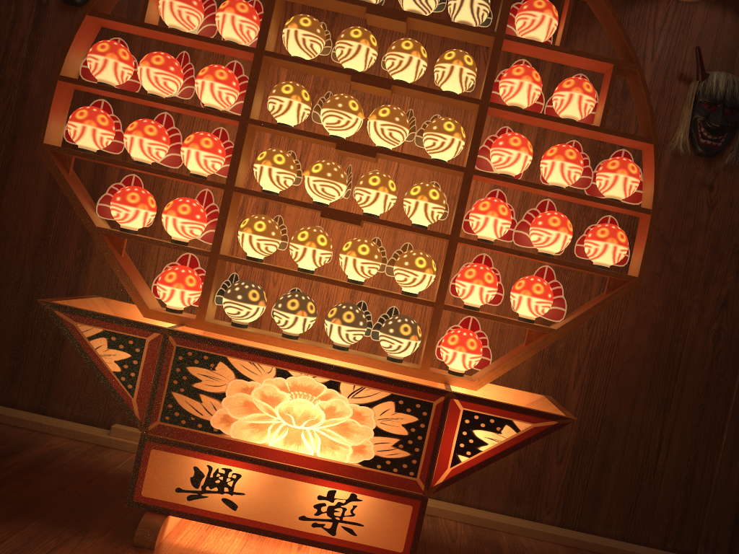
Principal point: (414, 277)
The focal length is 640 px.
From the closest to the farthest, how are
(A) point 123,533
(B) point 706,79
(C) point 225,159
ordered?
(A) point 123,533 → (C) point 225,159 → (B) point 706,79

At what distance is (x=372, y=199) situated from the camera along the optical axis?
2018mm

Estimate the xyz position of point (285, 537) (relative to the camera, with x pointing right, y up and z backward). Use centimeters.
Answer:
(-38, -78, -191)

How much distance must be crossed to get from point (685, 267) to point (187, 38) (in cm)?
209

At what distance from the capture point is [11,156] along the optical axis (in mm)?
2630

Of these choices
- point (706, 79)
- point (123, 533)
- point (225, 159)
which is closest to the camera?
point (123, 533)

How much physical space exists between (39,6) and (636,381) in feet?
9.58

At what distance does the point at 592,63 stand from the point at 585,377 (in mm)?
1276

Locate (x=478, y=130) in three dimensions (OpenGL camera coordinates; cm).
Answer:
(20, 47, -203)

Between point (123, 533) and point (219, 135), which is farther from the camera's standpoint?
point (219, 135)

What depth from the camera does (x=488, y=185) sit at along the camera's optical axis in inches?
105

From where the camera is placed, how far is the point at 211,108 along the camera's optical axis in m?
2.05

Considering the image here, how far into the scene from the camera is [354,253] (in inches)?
79.4

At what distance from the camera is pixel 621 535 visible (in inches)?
105

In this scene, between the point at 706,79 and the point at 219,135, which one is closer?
the point at 219,135

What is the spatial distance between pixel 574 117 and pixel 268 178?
1.00 meters

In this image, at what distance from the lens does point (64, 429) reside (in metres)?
2.52

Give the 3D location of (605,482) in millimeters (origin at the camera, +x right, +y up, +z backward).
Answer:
(804, -861, -2676)

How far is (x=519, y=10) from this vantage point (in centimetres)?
206

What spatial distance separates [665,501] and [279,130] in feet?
7.04

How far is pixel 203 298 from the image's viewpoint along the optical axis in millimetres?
2021

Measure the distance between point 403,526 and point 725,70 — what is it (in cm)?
222

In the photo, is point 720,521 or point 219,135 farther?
point 720,521
